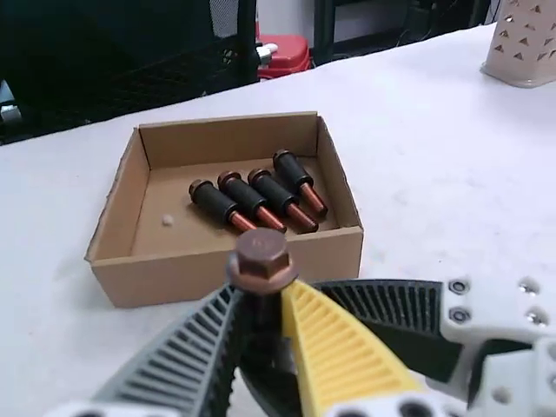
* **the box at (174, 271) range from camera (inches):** 10.2
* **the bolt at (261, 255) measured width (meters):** 0.021
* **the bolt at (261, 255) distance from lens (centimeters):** 11.6
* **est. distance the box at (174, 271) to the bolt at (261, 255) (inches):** 6.2
